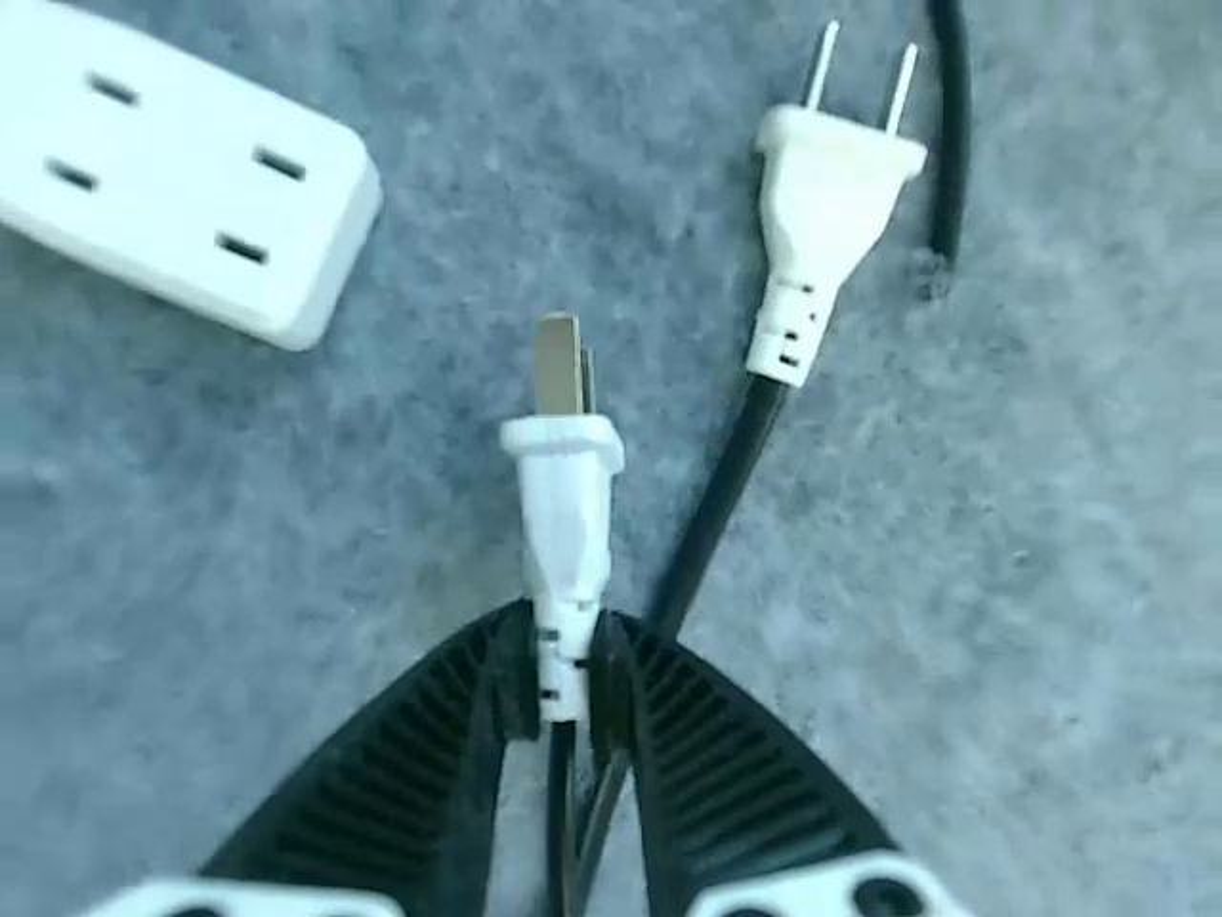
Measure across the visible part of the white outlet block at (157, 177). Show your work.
Real span ≈ 3.0 cm
Edges: (113, 276), (209, 64)
Span in the image = √((209 - 113)² + (276 - 64)²) = 233 px
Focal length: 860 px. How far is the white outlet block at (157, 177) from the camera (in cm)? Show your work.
Distance from the camera = focal length · real span / span in the image = 860 · 3.0 / 233 = 11.1 cm
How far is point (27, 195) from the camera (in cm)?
10.7
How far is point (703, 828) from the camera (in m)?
0.085
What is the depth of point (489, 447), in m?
0.134
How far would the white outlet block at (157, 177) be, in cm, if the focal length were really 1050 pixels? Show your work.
Distance from the camera = focal length · real span / span in the image = 1050 · 3.0 / 233 = 13.5 cm
